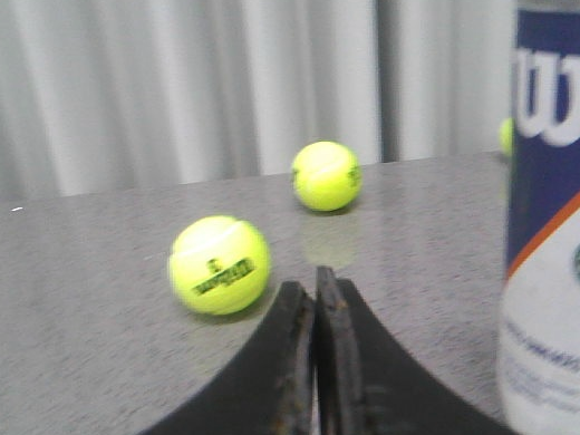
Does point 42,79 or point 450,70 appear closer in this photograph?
point 42,79

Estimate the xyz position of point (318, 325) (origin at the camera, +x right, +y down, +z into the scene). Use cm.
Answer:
(0.6, 2.2, 11.5)

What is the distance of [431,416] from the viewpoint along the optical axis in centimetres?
6.8

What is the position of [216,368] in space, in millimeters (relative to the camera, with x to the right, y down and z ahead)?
(-44, 91, 339)

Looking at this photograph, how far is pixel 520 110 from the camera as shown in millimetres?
198

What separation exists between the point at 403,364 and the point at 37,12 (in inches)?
23.57

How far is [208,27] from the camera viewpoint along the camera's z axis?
0.60 meters

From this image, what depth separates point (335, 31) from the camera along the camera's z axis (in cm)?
61.3

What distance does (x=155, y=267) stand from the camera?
469 mm

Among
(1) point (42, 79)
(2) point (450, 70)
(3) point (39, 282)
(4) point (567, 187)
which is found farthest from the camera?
(2) point (450, 70)

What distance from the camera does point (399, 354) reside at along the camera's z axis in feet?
0.28

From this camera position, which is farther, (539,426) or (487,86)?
(487,86)

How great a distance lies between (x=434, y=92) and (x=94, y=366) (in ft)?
1.59

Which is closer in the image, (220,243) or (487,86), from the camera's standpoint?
(220,243)

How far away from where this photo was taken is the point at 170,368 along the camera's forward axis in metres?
0.34

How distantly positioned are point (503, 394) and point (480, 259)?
19.0 cm

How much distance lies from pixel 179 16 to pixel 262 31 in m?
0.09

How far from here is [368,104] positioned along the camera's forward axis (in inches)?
25.20

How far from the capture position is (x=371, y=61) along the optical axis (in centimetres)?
62.1

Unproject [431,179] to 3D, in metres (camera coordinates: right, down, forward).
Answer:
(0.157, -0.043, 0.601)

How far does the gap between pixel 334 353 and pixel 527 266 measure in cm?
14.7

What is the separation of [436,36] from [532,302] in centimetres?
48.1

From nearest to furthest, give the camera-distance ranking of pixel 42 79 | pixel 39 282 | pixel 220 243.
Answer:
pixel 220 243
pixel 39 282
pixel 42 79
